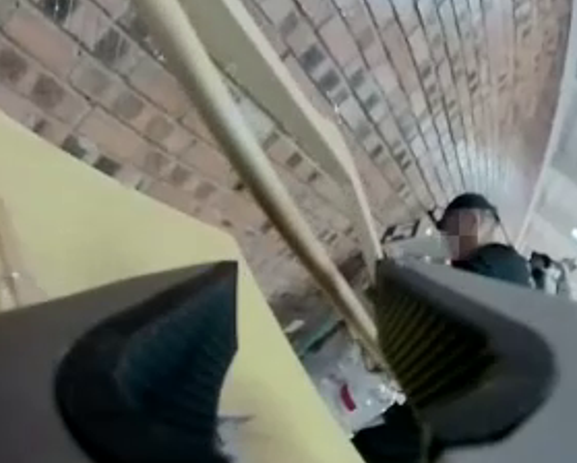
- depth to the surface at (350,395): 185.1 centimeters
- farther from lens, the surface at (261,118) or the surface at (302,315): the surface at (302,315)
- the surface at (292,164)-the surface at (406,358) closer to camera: the surface at (406,358)
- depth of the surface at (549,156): 237.4 centimeters
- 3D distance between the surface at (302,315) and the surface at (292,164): 95.1 centimeters
